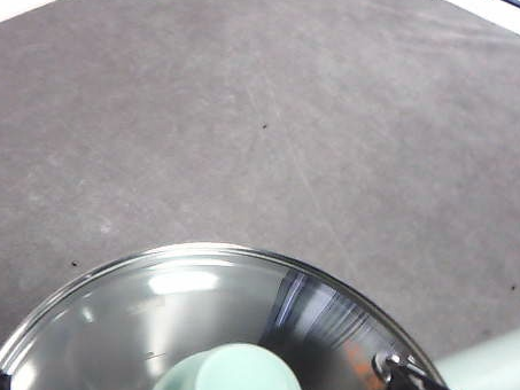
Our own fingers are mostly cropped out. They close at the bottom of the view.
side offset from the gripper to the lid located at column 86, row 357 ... Left 4.0cm.
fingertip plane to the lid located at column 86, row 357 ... 4.9cm.
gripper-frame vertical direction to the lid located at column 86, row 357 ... Down.
